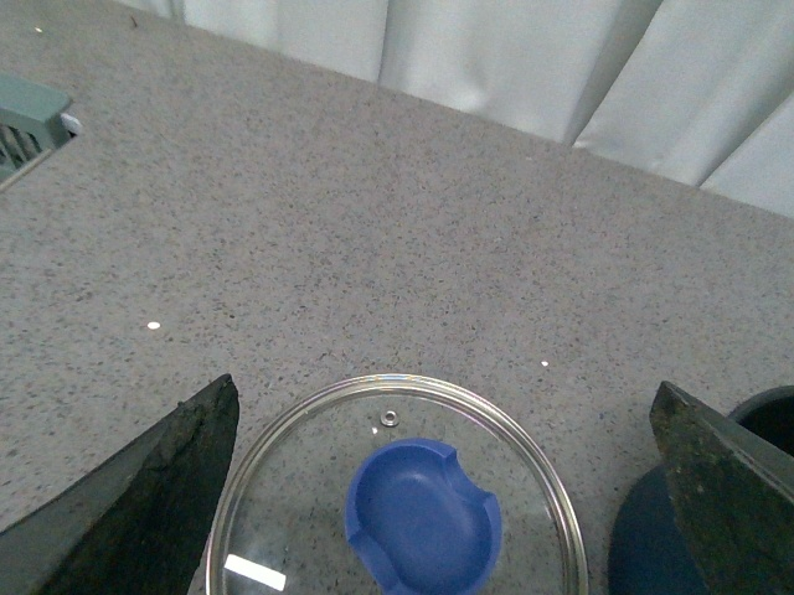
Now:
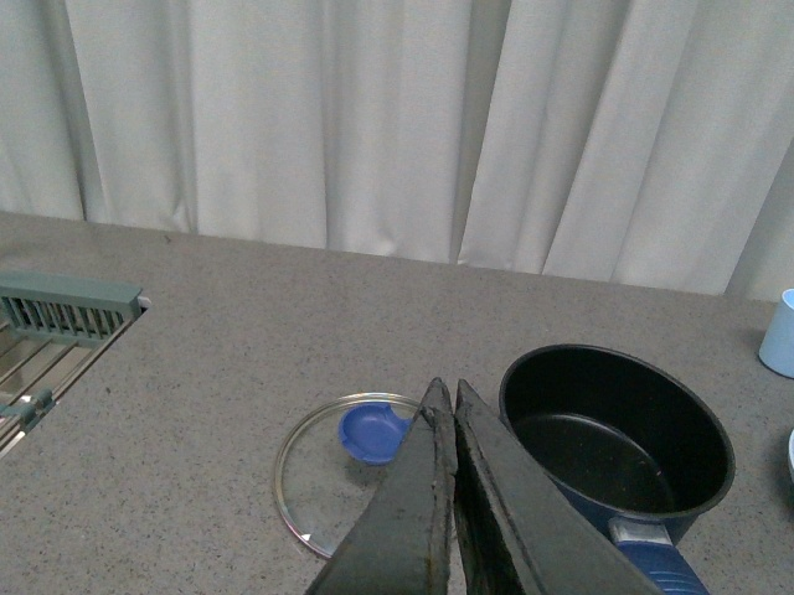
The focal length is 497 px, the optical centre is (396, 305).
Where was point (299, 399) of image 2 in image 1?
[290, 361]
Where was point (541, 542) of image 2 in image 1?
on the gripper
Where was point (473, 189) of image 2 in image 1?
[648, 19]
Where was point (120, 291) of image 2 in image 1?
[36, 99]
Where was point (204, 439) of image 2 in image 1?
[106, 419]
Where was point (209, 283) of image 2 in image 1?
[182, 109]
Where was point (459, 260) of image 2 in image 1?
[579, 141]
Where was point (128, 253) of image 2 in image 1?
[66, 34]
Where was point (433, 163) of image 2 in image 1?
out of view
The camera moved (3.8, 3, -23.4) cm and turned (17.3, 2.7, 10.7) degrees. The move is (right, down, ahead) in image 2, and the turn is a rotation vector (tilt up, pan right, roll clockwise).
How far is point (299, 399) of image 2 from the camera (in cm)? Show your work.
Match in image 1: (290, 361)
Lens distortion: small
With the camera's turn undone = (290, 361) rotated by (-17.3, -2.7, -10.7) degrees = (283, 548)
Shift in y = 548 - 399 = 149 px
Pixels from centre = 548 - 305 = 243 px
Depth = (focal length * move down - pixels from centre * move ahead) / shift = (497 * 3 - 243 * (-23.4)) / 149 = (1491 - (-5686.2)) / 149 = 7177.2 / 149 = 48.2 cm
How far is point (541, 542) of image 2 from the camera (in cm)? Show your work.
Match in image 1: it moves with the camera, so can't triangulate
Depth ~ 6.0 cm
